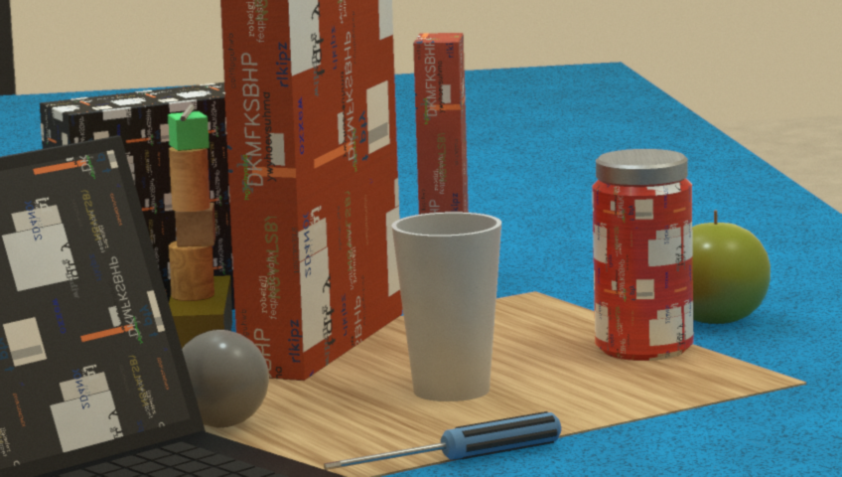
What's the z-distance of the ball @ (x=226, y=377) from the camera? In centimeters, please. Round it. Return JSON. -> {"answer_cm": 172}
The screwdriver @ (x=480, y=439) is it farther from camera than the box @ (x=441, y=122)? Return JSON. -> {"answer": false}
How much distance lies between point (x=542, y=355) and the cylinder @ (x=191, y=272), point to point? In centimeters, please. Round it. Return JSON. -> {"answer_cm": 26}
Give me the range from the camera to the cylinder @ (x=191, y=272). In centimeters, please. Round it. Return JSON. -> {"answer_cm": 193}
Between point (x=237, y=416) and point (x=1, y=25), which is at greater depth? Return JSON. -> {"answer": "point (x=1, y=25)"}
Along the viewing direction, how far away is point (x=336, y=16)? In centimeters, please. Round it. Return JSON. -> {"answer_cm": 188}
